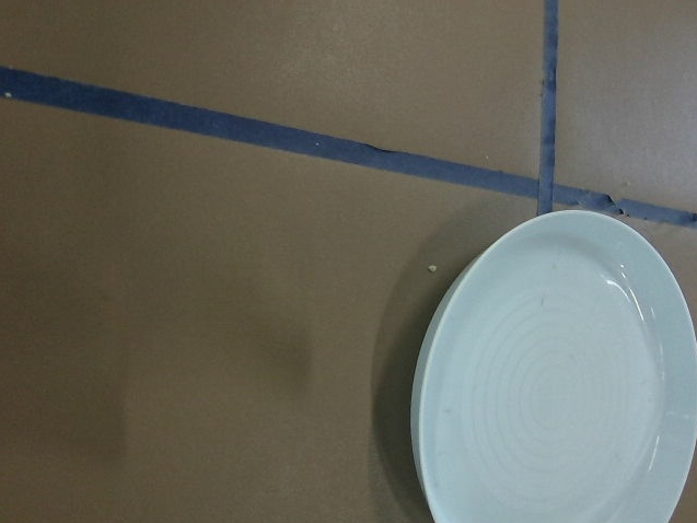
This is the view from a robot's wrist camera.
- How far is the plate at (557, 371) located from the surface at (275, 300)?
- 15.3 cm
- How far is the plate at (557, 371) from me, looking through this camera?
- 25.9 cm
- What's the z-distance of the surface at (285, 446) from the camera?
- 19.9 cm
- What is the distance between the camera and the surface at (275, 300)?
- 19.9 cm
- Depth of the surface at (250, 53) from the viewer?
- 19.7 cm
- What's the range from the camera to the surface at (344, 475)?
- 21.0 cm
